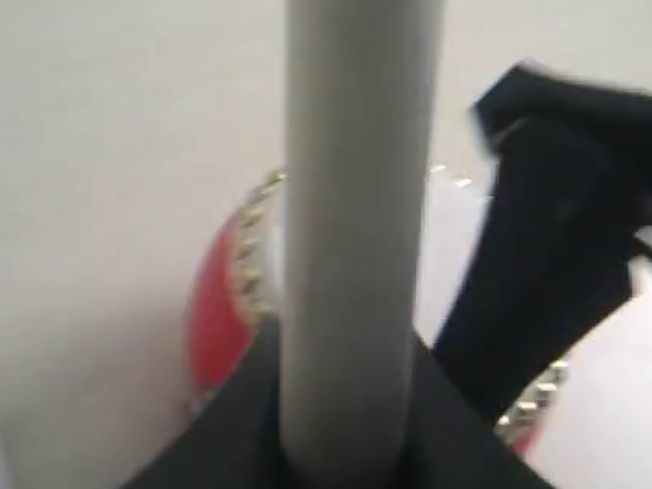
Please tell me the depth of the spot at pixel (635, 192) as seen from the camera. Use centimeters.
17.8 cm
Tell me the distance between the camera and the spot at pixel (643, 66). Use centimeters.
61.5 cm
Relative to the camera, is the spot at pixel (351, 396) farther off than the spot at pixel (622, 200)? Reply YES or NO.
NO
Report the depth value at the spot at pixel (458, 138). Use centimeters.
48.4 cm
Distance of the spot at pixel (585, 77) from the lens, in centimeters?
57.7 cm
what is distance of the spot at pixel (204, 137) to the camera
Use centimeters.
41.8 cm
